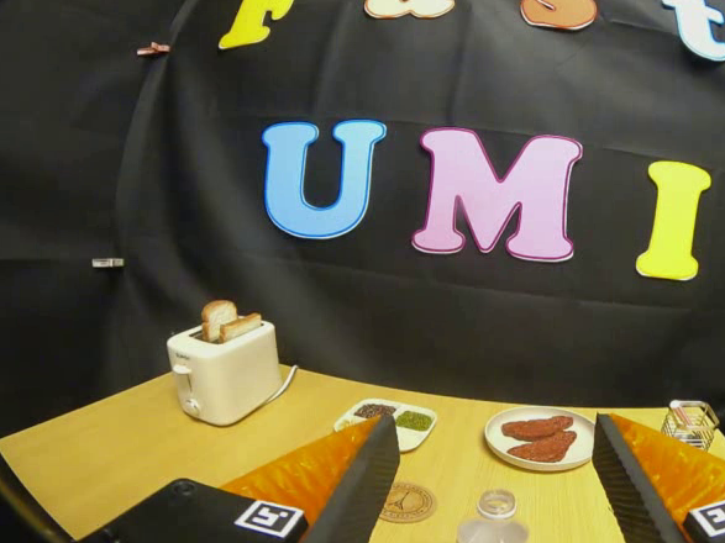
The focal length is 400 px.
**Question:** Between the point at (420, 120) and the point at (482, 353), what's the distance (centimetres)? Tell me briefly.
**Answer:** ~59.8 cm

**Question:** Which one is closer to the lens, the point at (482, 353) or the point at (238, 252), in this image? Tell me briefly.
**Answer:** the point at (482, 353)

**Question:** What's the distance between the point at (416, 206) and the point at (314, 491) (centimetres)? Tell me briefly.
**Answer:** roughly 78.9 cm

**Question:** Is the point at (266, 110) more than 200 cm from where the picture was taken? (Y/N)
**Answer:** N

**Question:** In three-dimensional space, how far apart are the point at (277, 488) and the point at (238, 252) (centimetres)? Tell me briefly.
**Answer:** Close to 95.6 cm.

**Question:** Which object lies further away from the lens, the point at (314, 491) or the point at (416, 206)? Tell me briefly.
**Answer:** It would be the point at (416, 206).

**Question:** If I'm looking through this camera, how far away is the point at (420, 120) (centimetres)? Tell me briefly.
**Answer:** Approximately 82.2 cm.

